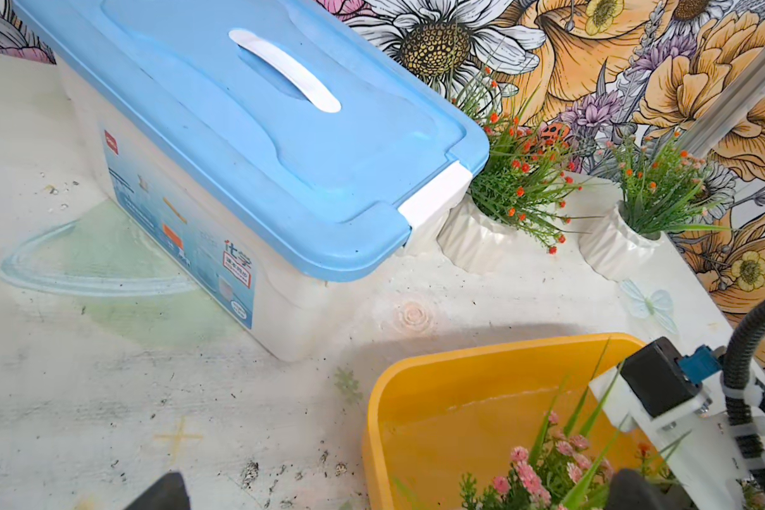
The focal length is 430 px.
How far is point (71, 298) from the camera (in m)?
0.35
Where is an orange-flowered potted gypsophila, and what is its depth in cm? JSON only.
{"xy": [512, 204], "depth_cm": 46.4}
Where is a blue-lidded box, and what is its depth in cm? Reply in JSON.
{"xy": [284, 156], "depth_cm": 28.1}
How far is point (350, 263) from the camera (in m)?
0.24
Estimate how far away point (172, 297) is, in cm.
38.4
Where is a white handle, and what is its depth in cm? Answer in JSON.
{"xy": [262, 49], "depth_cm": 34.7}
